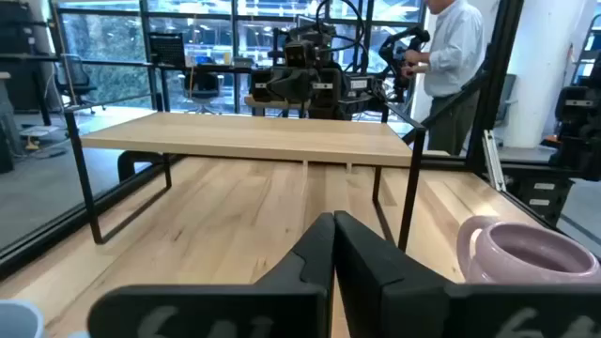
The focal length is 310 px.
Query: I'm aiming for the glossy purple mug: left or right from here?
Result: Horizontally, the glossy purple mug is offset from the gripper to the right.
Query: How far from the tips of my gripper is the handle?
Result: The distance from the fingertips to the handle is 28.7 centimetres.
Query: What depth would a depth sensor at the camera report for the glossy purple mug?
Result: Looking through the camera, the glossy purple mug is about 27.0 centimetres away.
